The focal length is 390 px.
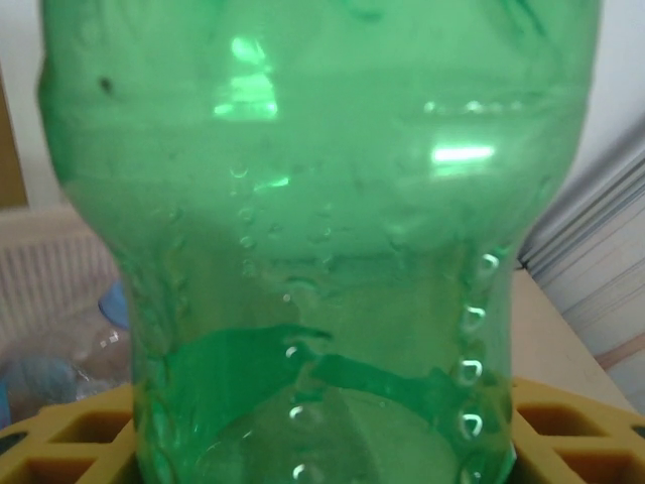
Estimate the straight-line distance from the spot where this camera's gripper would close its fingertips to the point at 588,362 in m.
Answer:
0.87

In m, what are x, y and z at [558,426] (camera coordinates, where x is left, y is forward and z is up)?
(-0.044, 0.071, -0.034)

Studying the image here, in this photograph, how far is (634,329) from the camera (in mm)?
769

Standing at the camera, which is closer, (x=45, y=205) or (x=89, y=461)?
(x=89, y=461)

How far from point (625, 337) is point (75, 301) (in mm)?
954

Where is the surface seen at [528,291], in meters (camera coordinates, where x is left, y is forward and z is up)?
(-0.454, 0.843, -0.113)

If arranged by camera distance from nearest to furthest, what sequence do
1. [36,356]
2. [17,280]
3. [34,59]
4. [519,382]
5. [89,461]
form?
[89,461] < [519,382] < [17,280] < [36,356] < [34,59]

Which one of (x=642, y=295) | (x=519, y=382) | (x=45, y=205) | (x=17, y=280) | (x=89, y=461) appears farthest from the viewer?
(x=642, y=295)

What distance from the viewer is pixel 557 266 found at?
0.90 meters

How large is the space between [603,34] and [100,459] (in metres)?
0.73

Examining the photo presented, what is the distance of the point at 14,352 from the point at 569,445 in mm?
297

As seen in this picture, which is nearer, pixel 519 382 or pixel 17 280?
pixel 519 382

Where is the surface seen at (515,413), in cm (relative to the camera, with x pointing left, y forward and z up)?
(-3.4, 6.7, -3.0)

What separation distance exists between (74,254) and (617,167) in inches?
36.73

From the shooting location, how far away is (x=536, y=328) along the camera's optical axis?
0.77 meters

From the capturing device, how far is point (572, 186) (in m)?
0.85

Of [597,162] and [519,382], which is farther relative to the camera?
[597,162]

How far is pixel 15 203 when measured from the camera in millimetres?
443

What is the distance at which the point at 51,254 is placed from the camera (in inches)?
8.70

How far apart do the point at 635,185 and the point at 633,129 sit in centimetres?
10.8

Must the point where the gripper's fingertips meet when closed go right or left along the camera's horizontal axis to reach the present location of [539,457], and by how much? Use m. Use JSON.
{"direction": "right", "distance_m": 0.031}

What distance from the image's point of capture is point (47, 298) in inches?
9.43

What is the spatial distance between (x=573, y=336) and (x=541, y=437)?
0.90m

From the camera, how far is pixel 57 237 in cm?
21.7

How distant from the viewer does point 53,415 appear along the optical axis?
0.07 meters

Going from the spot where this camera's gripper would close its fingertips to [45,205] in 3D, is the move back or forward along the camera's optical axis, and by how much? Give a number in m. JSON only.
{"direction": "forward", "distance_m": 0.365}

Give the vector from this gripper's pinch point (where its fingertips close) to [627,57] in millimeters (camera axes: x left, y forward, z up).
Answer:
(-474, 504, 313)
